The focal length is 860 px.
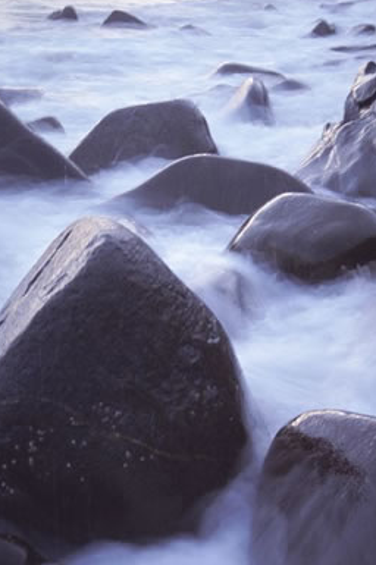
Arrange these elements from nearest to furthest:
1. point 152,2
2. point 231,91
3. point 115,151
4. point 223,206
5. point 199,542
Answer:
point 199,542 < point 223,206 < point 115,151 < point 231,91 < point 152,2

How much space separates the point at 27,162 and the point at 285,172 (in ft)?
4.03

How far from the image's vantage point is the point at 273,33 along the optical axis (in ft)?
33.3

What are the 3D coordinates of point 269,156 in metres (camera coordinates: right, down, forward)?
(0.44, -0.67, 4.61)

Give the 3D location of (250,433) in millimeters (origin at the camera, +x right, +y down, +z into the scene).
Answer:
(143, 347, 1940)

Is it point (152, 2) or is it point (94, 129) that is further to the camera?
point (152, 2)

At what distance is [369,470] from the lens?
1.55 metres

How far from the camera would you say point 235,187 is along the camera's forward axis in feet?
11.3

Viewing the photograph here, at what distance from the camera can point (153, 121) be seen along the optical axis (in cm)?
437

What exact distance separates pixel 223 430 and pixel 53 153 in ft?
8.08

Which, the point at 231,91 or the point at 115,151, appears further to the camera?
the point at 231,91

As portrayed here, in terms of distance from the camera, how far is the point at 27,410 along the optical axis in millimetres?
1742

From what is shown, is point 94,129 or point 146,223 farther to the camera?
point 94,129

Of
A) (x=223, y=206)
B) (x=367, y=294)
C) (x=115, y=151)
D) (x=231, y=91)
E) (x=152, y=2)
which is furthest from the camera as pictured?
(x=152, y=2)

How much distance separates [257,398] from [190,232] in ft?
4.18

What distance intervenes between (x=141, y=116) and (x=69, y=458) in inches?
115

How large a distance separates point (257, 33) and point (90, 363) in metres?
9.05

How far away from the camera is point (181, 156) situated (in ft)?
14.3

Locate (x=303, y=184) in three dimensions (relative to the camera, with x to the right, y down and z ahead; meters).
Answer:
(0.46, -0.39, 3.42)

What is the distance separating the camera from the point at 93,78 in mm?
7175

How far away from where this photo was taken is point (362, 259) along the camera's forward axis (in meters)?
2.75

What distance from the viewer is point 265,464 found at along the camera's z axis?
70.2 inches

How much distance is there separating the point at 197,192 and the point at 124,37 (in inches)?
258
